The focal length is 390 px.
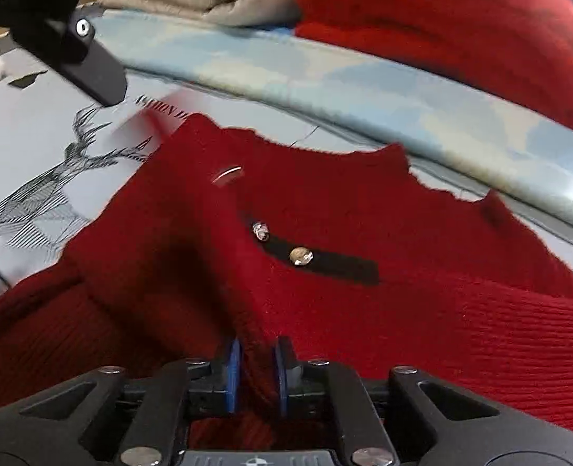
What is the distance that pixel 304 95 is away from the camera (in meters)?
0.443

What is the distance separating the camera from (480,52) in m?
0.514

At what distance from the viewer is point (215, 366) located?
10.0cm

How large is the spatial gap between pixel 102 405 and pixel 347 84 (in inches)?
19.98

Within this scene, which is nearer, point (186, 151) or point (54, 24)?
point (54, 24)

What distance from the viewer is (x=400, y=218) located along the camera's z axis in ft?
0.964

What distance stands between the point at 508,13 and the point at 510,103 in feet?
0.471

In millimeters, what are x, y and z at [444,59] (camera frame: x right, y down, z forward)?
(258, -280, 554)

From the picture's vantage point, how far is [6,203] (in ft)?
0.916

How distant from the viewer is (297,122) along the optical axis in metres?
0.410

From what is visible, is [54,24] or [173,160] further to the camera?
[173,160]

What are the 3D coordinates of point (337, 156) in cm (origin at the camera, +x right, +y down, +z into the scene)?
(4.4, -6.6, 33.2)

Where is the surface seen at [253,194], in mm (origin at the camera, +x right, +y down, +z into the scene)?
(-24, -28, 286)

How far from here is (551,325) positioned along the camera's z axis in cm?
21.0

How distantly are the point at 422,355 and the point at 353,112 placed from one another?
306 millimetres

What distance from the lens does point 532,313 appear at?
21.6cm

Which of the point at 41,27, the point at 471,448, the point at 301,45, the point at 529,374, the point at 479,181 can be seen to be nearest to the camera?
the point at 471,448

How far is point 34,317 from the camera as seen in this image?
191 millimetres

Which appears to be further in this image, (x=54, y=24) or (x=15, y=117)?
(x=15, y=117)

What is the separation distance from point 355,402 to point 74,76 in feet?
0.382

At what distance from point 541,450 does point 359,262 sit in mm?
188

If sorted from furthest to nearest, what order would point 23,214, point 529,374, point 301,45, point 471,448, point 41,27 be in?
point 301,45 → point 23,214 → point 529,374 → point 41,27 → point 471,448

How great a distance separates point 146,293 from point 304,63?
47.0 cm
